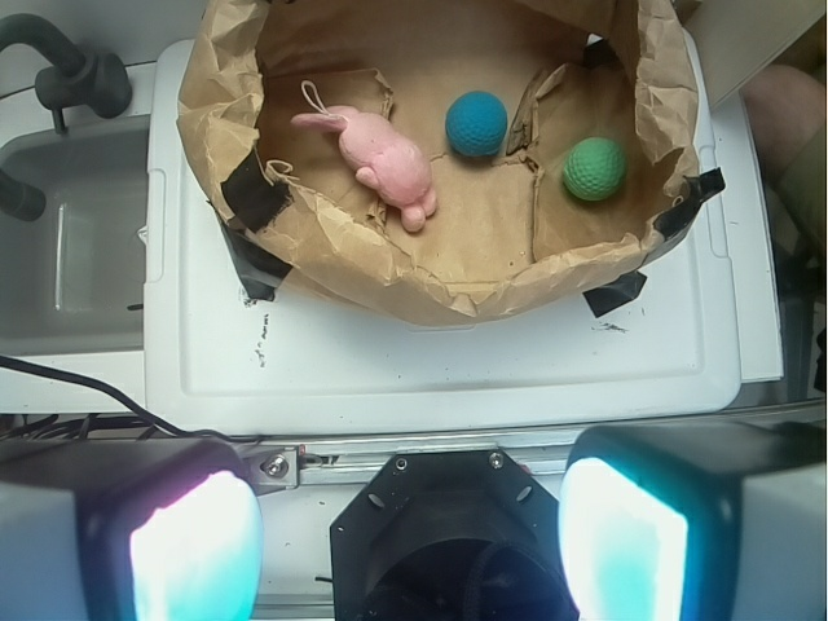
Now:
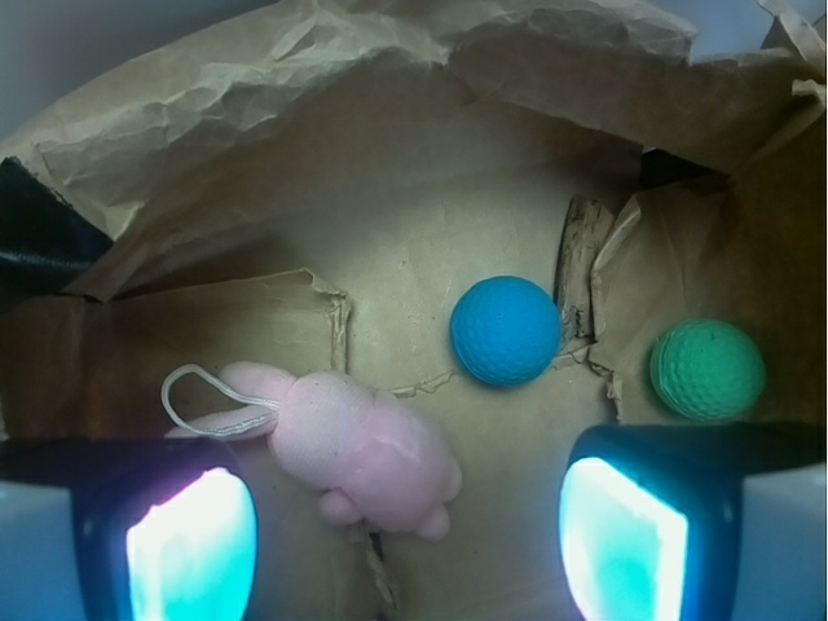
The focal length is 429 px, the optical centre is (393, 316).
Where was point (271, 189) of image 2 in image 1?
[364, 29]
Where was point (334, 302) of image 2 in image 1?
[386, 95]
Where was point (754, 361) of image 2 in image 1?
[619, 157]
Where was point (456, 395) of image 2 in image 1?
[444, 165]
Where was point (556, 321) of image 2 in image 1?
[506, 118]
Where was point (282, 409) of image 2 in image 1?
[350, 120]
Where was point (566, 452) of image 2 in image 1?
[504, 213]
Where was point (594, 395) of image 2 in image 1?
[528, 184]
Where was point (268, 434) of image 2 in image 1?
[340, 131]
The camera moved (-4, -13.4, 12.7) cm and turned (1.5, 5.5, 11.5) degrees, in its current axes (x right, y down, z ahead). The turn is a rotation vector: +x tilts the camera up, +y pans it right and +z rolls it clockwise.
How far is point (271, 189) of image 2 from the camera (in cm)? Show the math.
In image 1: (364, 29)
Lens distortion: too large to triangulate
Depth by eye ≈ 16.4 cm
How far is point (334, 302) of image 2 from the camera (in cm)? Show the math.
In image 1: (386, 95)
Lens distortion: small
With the camera's turn undone = (386, 95) rotated by (-1.5, -5.5, -11.5) degrees = (302, 117)
Disparity in y = 117 - 302 = -185 px
Pixels from centre = 117 - 316 = -199 px
Depth = (focal length · move down - pixels from centre · move ahead) / disparity = (429 · (-13.4) - (-199) · 12.7) / (-185) = (-5748.6 - (-2527.3)) / (-185) = -3221.3 / (-185) = 17.4 cm
